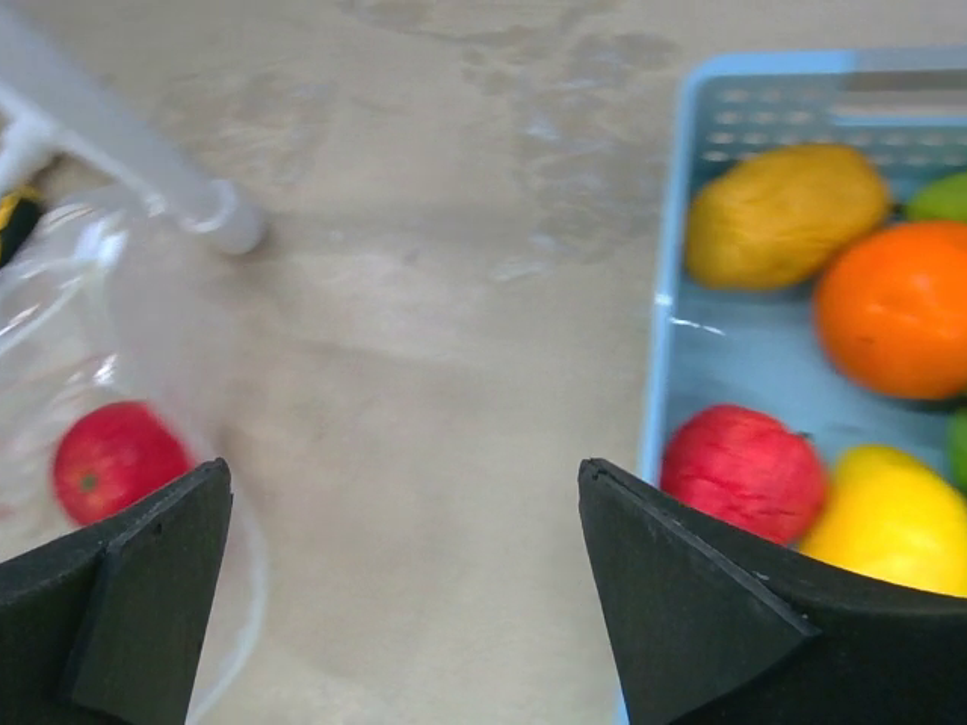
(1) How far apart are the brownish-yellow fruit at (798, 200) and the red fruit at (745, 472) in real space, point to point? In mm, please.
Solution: ~123mm
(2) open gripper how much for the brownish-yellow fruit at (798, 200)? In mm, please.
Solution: ~60mm
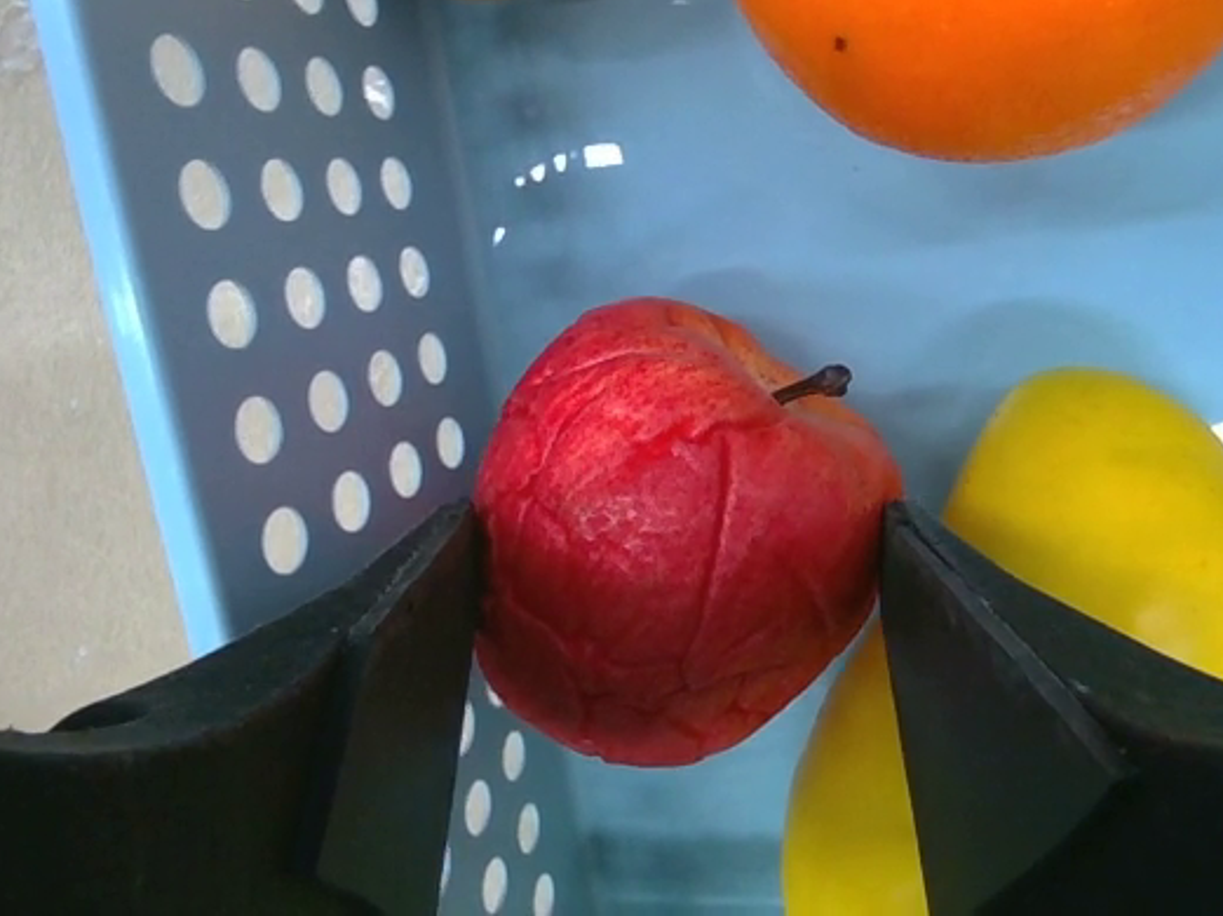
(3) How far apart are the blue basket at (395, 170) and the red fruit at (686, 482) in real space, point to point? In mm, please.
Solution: ~75mm
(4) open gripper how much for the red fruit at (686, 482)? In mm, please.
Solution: ~57mm
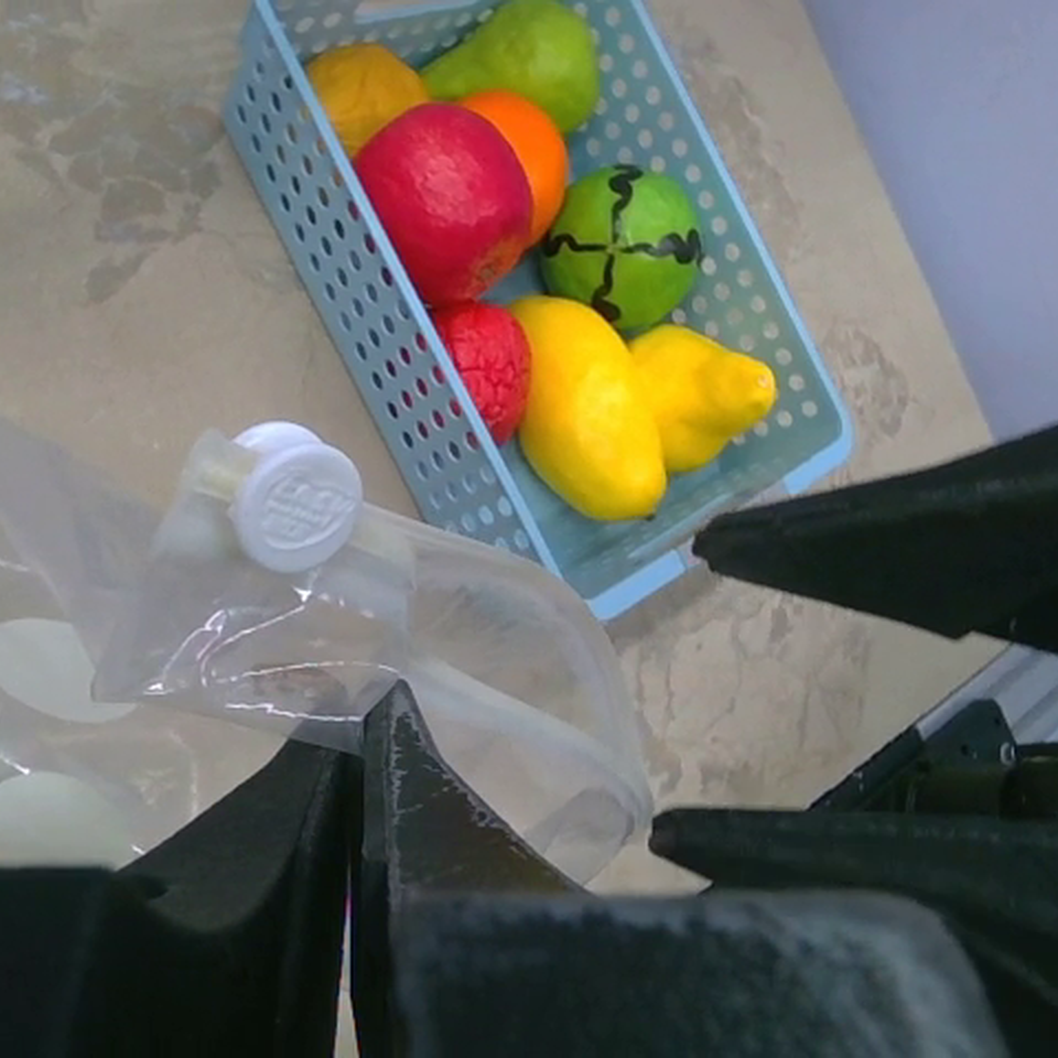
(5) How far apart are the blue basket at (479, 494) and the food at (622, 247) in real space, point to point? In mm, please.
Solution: ~148mm
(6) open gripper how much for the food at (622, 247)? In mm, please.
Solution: ~74mm
